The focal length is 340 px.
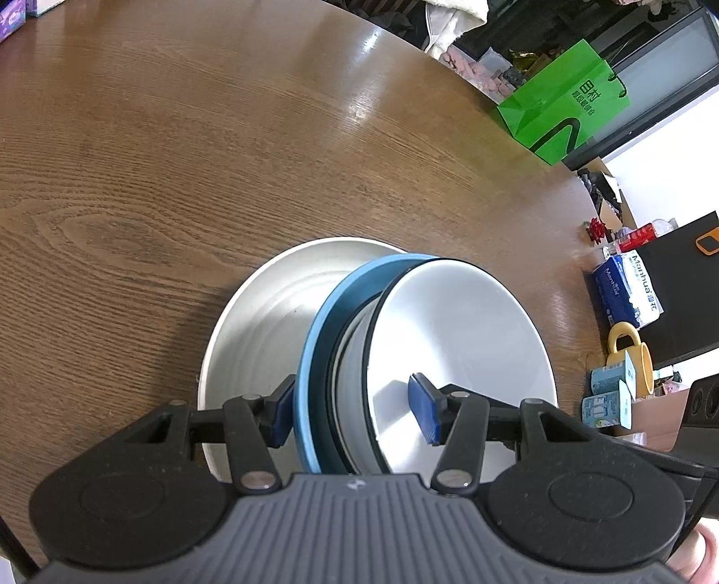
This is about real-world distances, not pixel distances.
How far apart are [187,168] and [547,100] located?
0.642 meters

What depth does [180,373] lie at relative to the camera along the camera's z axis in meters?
0.171

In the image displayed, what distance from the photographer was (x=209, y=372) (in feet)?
0.455

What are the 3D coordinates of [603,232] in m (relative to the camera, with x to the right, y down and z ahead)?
(0.578, -0.161, 0.624)

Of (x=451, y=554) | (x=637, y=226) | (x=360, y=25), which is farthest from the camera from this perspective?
(x=637, y=226)

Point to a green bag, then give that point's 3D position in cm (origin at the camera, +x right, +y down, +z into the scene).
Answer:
(564,103), at (40.3, -38.2, 47.9)

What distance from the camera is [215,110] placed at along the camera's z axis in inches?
9.41

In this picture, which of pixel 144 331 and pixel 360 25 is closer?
pixel 144 331

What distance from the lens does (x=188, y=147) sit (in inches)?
8.50

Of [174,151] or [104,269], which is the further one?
[174,151]

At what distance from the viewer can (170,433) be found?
7.2 centimetres

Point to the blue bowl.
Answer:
[310, 382]

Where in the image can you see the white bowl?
[459, 333]

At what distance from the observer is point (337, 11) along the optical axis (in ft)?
1.419

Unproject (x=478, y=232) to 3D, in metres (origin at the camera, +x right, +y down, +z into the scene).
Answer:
(0.140, -0.078, 0.366)

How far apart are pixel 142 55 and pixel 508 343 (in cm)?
40.0

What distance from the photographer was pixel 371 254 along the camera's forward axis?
21.6 cm

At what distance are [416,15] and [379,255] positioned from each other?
1.303m

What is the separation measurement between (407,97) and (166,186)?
0.353m

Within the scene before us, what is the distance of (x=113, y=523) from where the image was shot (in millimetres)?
37
